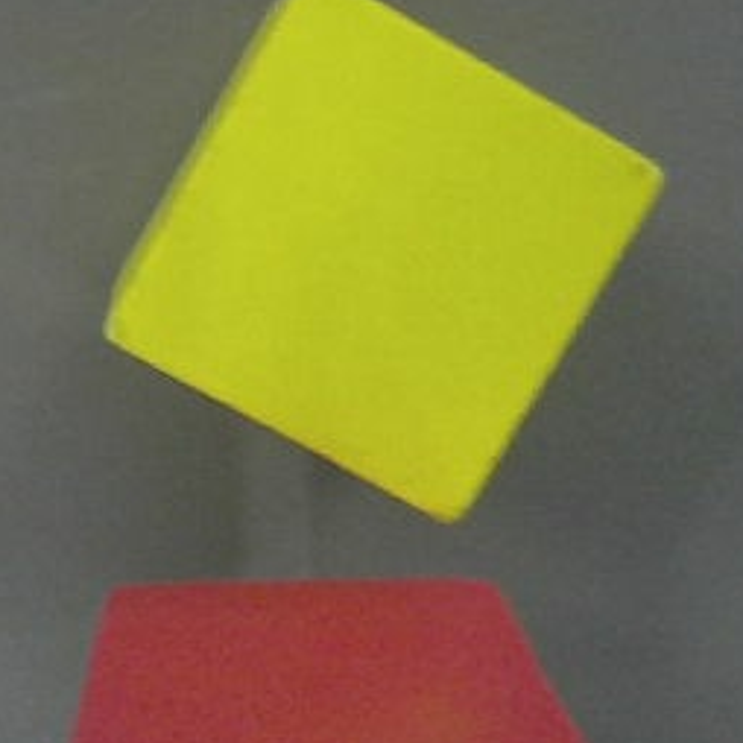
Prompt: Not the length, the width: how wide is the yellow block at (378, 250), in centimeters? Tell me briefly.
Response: From the image, the width of the yellow block at (378, 250) is estimated at 5.0 centimeters.

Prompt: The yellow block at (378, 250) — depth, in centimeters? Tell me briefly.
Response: Measured from the camera, the yellow block at (378, 250) is 16.0 centimeters away.

